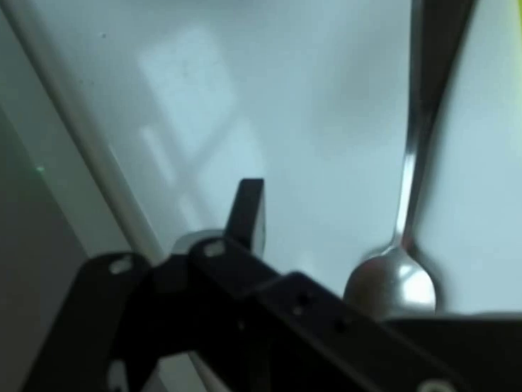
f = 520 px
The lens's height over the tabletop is 0.164 m.
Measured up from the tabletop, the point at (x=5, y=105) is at 0.019 m.
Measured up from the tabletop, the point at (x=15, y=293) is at 0.045 m.
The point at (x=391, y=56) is 0.000 m above the tabletop.
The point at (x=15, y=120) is 0.018 m above the tabletop.
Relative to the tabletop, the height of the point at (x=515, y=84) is 0.000 m.
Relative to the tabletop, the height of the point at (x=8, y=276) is 0.044 m.
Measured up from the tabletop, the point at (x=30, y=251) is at 0.034 m.
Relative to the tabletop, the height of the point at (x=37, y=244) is 0.031 m.
